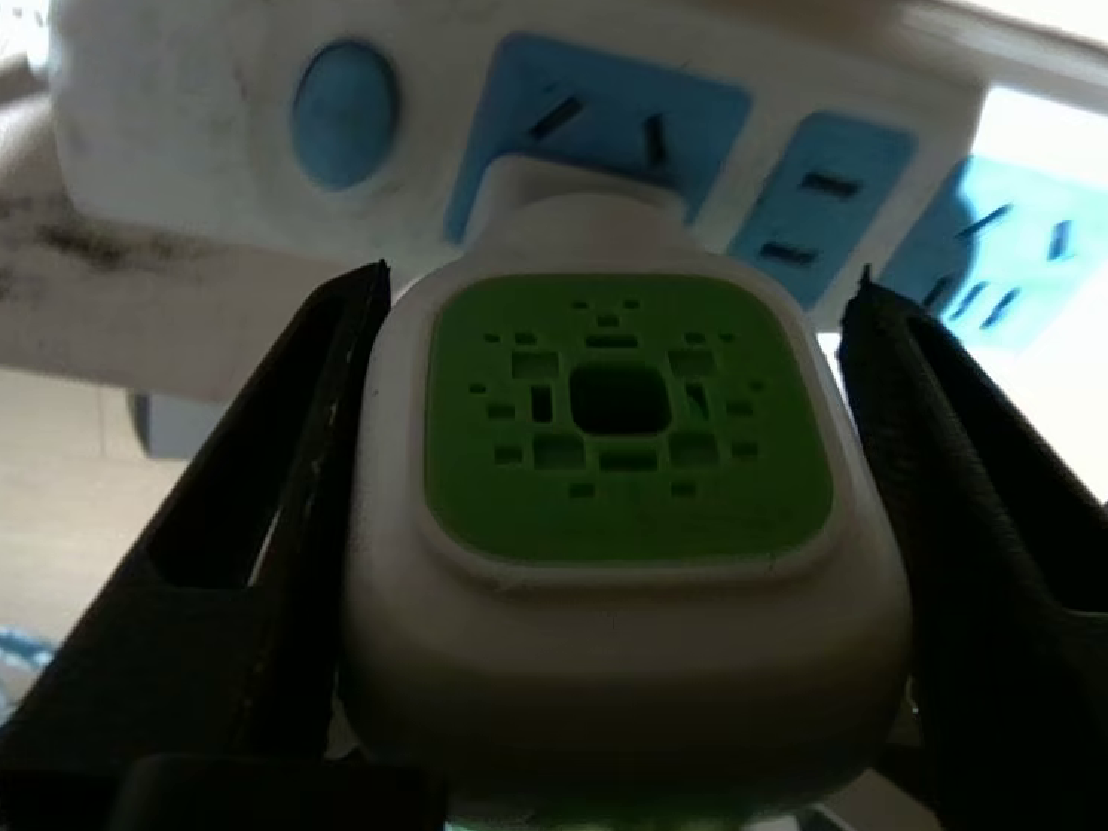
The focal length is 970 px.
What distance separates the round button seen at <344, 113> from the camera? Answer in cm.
The depth is 12.9 centimeters.

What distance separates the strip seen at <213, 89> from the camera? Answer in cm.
The depth is 12.7 centimeters.

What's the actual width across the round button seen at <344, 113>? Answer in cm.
Just about 1.4 centimeters.

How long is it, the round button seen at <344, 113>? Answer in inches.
0.8 inches.

